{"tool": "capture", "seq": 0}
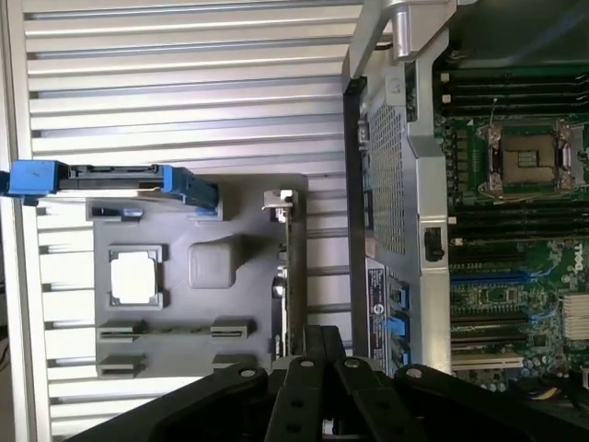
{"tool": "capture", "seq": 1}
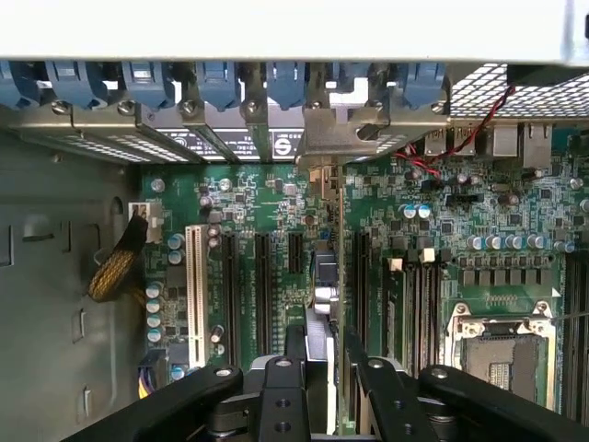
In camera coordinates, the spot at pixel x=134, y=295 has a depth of 22 centimetres.
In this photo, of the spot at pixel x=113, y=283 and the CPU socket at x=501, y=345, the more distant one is the CPU socket at x=501, y=345.
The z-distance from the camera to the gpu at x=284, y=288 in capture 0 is 30 centimetres.
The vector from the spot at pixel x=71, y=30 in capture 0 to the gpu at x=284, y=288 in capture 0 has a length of 35 centimetres.
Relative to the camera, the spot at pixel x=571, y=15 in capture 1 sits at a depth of 8 centimetres.
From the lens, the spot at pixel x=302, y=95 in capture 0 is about 37 centimetres away.
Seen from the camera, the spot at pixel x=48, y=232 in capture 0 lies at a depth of 37 centimetres.
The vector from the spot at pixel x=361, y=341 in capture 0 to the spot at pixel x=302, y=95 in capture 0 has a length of 26 centimetres.
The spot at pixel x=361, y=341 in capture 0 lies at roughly 36 centimetres from the camera.
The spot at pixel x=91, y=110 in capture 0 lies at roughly 38 centimetres from the camera.
